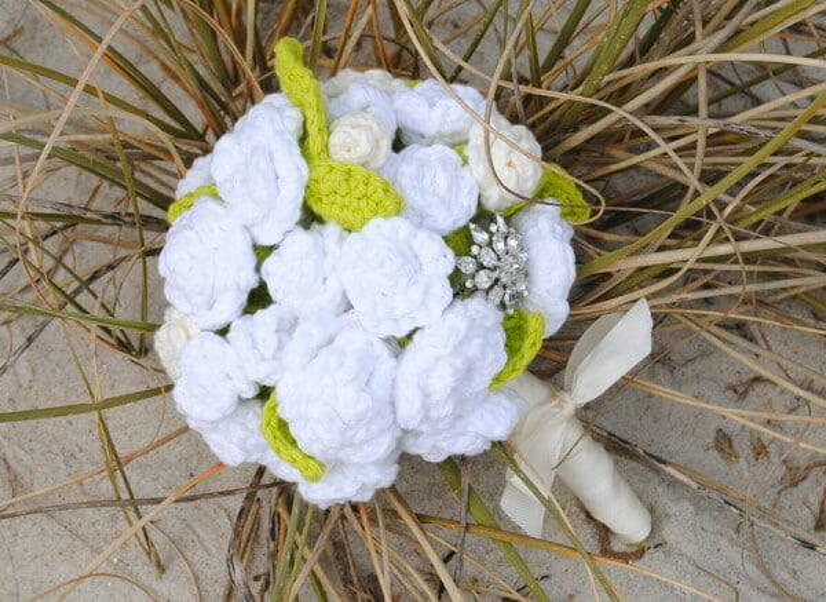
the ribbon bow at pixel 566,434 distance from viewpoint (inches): 33
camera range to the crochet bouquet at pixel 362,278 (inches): 28
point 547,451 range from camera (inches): 33
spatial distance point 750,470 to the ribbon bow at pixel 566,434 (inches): 6
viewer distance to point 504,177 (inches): 29
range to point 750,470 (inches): 37
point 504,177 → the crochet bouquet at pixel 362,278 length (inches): 4
